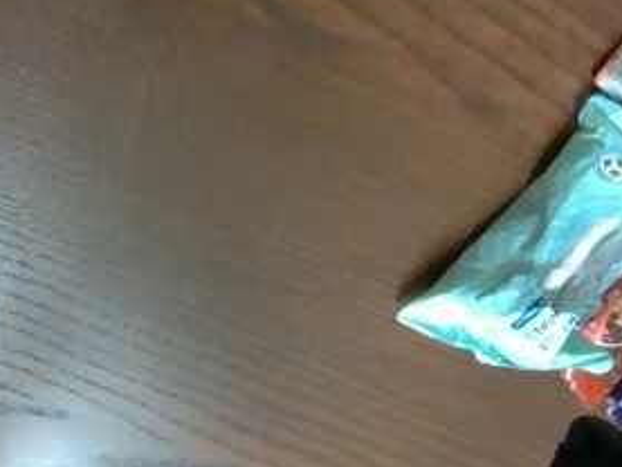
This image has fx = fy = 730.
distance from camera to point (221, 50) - 28.2 centimeters
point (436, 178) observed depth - 32.1 centimeters
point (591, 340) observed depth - 32.8 centimeters
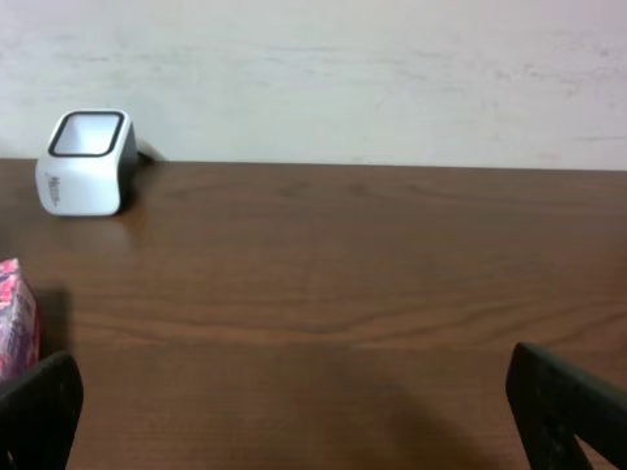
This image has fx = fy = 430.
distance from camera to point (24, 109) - 54.2 centimeters
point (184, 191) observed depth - 51.8 centimeters
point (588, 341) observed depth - 33.4 centimeters
